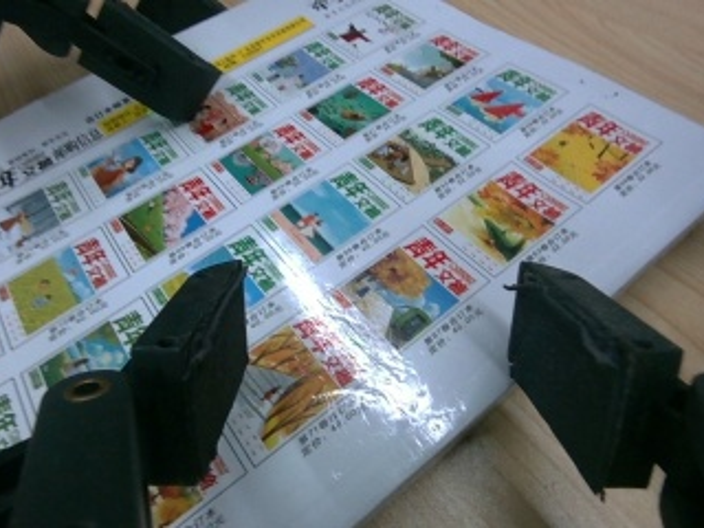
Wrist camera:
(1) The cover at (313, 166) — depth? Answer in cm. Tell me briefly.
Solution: The cover at (313, 166) has a depth from the camera of 15.0 cm.
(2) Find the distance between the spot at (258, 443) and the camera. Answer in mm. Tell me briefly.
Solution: Relative to the camera, the spot at (258, 443) sits at a depth of 105 mm.
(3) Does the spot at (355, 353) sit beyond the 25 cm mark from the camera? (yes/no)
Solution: No
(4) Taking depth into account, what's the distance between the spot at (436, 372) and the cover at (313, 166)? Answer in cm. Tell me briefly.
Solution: The 3D distance between the spot at (436, 372) and the cover at (313, 166) comes to 7.6 cm.
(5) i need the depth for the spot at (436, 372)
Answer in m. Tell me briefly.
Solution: Measured from the camera, the spot at (436, 372) is 0.110 m away.
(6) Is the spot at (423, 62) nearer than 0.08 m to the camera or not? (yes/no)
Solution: No
